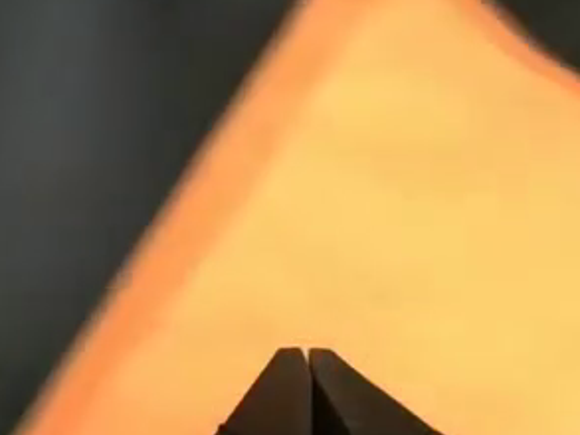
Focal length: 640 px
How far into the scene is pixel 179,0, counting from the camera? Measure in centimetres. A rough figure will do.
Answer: Looks like 19cm.
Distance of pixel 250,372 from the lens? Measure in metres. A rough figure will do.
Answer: Around 0.16m.
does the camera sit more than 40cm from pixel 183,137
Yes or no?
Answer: no
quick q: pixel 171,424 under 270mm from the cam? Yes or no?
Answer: yes
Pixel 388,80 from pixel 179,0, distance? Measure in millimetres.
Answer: I'd say 69mm.
